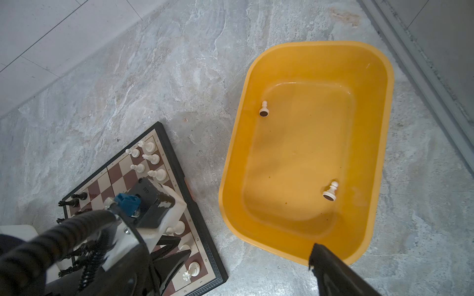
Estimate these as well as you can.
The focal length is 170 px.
(1) On the image's horizontal axis, does the yellow tub seen at (325, 83) fall left or right of the pawn seen at (139, 168)?
Solution: right
(2) In camera terms, the target is the yellow tub seen at (325, 83): what left/right, up/down and forward/back move should the board seen at (114, 179) make to get there?
Solution: 38.6 centimetres to the right, then 14.9 centimetres up, then 8.3 centimetres back
(3) To put the yellow tub seen at (325, 83) at the pawn seen at (139, 168), which way in the frame must it move? Answer with up or down.
Solution: down
